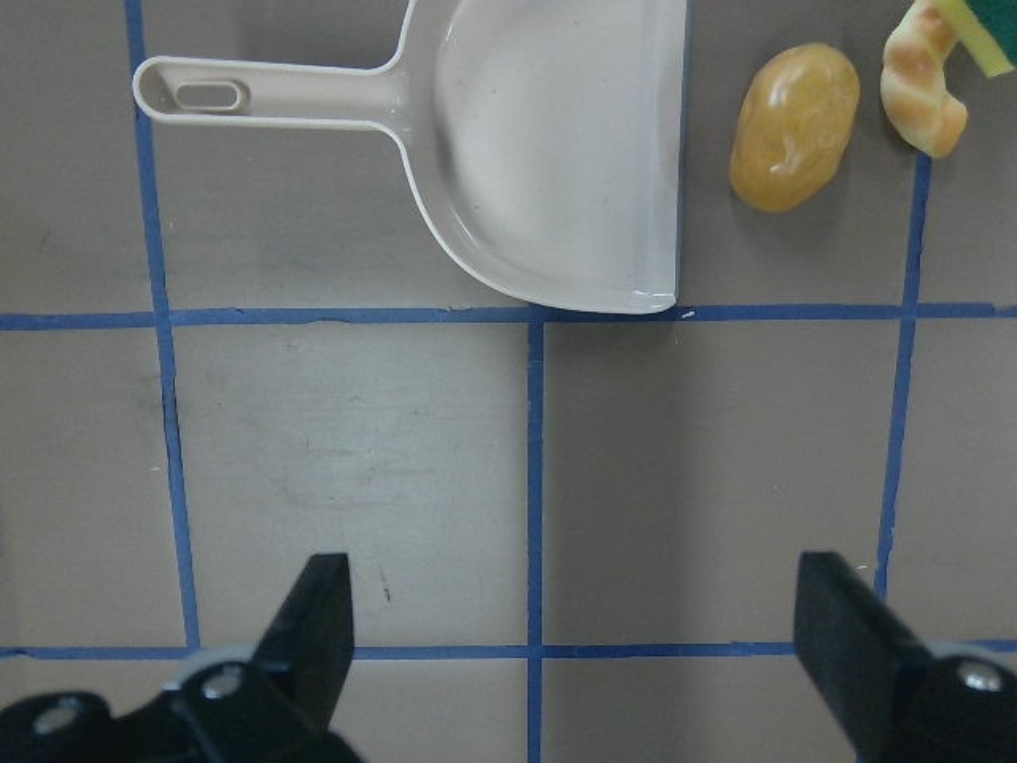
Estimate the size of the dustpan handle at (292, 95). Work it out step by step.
Real size: about 13.6 cm
Edge pixels: (133, 91), (404, 98)
Size in the image = sqrt((404 - 133)^2 + (98 - 91)^2) = 271 px
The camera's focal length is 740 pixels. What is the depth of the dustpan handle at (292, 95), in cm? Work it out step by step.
Depth = focal length * real size / size in the image = 740 * 13.6 / 271 = 37.1 cm
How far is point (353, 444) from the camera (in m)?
0.492
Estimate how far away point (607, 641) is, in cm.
52.2
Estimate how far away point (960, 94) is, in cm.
45.5
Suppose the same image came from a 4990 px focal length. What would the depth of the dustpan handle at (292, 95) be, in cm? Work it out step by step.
Depth = focal length * real size / size in the image = 4990 * 13.6 / 271 = 250.4 cm
